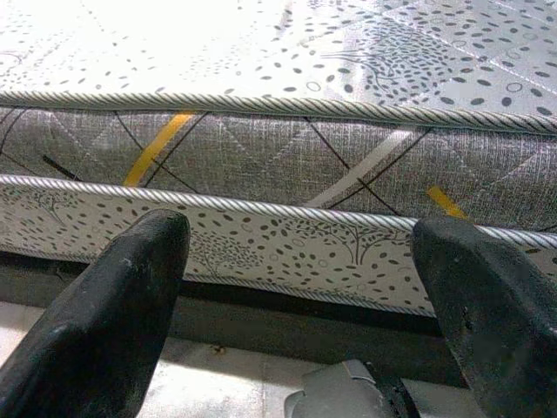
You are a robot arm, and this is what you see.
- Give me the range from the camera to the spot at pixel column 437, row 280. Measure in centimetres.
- 8.8 cm.
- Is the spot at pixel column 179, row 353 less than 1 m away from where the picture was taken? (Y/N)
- Y.
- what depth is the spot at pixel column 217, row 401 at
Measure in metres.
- 0.502 m.
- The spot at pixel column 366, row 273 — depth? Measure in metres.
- 0.295 m.
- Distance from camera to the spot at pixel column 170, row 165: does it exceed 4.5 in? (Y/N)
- Y.
